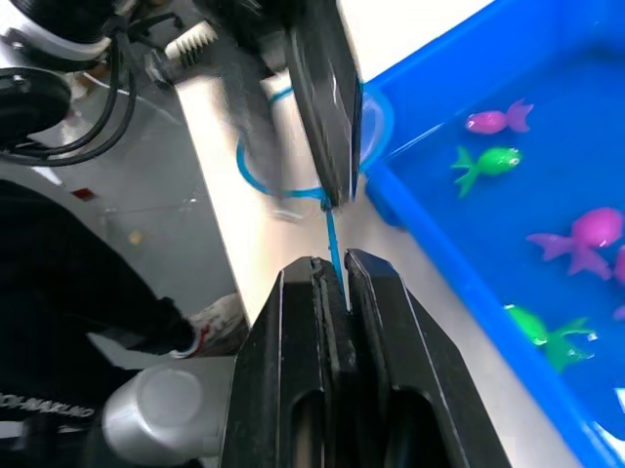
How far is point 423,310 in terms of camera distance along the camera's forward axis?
69 millimetres

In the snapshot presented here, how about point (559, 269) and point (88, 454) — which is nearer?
point (559, 269)

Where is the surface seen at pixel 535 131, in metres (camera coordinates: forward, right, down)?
(0.245, 0.144, -0.065)

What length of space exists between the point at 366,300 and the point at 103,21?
255 mm

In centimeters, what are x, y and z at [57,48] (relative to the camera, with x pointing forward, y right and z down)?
(22.6, -15.4, -11.0)

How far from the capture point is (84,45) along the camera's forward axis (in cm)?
23.3

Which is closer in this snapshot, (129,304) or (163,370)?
(163,370)

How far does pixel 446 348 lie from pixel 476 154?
0.726ft

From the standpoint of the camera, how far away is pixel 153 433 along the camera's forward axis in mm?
316

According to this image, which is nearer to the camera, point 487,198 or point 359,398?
point 359,398

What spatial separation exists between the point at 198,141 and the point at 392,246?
28.7 centimetres

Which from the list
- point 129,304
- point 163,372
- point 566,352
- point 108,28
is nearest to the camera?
point 566,352

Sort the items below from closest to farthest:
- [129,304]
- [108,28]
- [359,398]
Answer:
1. [359,398]
2. [108,28]
3. [129,304]

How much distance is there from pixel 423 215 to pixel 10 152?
0.304m

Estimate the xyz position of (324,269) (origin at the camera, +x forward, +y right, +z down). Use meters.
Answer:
(0.080, 0.002, 0.008)

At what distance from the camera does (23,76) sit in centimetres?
23.0

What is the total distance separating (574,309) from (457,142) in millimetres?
130

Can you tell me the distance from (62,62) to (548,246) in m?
0.308

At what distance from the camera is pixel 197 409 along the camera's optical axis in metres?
0.349

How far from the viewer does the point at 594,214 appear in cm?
20.0

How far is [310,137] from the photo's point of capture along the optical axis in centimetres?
11.1

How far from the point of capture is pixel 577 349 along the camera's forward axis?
178 millimetres

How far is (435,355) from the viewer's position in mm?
62
